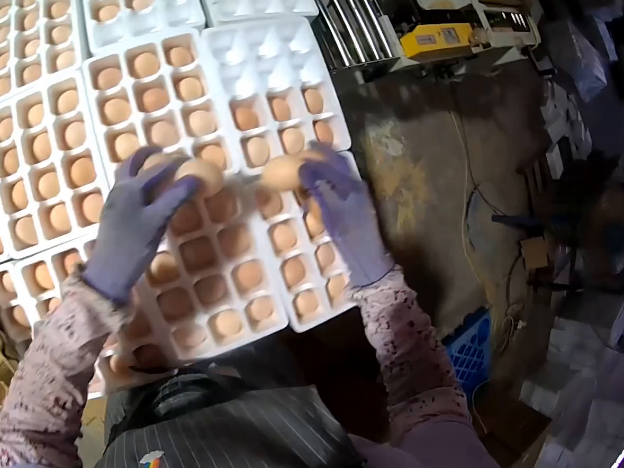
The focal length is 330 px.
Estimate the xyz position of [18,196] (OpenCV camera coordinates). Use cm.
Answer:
(-43.2, -5.3, 33.4)

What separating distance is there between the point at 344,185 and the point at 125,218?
8.71 inches

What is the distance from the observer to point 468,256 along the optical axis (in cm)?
183.0

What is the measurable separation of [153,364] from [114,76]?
1.436 ft

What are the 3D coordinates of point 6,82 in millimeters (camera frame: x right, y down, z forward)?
(-461, -239, 292)

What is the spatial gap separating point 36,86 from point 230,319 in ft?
1.543

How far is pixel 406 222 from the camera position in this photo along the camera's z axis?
161.9 cm

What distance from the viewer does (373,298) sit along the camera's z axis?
0.351m

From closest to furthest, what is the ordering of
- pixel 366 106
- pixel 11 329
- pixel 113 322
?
pixel 113 322
pixel 11 329
pixel 366 106

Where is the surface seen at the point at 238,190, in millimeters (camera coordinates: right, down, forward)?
(-107, -64, 463)

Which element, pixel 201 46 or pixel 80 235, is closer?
pixel 80 235

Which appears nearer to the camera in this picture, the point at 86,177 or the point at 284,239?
the point at 86,177

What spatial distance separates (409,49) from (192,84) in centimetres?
67.8

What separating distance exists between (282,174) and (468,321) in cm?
202.2

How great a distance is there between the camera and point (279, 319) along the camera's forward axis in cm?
49.0

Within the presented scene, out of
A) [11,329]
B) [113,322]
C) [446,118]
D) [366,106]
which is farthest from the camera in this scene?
[446,118]

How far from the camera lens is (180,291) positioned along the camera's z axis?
0.434 meters

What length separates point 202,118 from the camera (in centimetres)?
43.3

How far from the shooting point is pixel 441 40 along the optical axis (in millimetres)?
802

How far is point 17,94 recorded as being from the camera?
0.293 metres

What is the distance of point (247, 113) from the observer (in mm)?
457

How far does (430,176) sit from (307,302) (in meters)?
1.405

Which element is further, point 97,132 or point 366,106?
point 366,106
